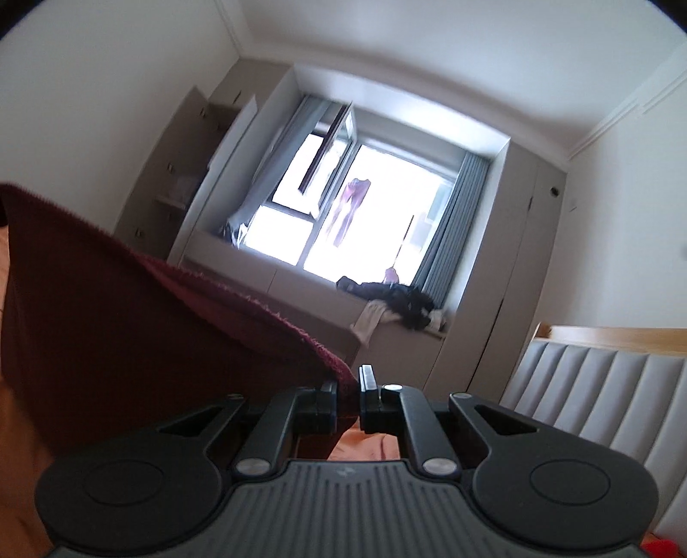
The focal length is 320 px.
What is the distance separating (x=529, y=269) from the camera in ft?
6.311

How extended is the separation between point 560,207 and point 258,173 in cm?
244.3

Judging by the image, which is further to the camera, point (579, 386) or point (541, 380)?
point (541, 380)

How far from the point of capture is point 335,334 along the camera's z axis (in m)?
2.411

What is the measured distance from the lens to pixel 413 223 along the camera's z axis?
268.8 centimetres

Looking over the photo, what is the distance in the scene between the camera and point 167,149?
1.951m

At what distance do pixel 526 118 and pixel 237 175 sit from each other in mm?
2311

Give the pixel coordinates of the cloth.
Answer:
(150, 343)

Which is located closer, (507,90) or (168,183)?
(507,90)

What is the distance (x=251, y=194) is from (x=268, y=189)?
0.141m

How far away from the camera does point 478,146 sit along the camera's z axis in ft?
7.558

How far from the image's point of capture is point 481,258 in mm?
1942

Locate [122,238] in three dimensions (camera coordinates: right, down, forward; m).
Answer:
(-1.677, -0.446, 1.910)

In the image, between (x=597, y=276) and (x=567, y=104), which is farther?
(x=567, y=104)

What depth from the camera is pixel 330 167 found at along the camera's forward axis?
103.04 inches

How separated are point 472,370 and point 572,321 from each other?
2.338ft

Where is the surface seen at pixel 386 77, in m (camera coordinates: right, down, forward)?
(0.302, -1.717, 2.030)

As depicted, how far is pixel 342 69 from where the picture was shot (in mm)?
2048
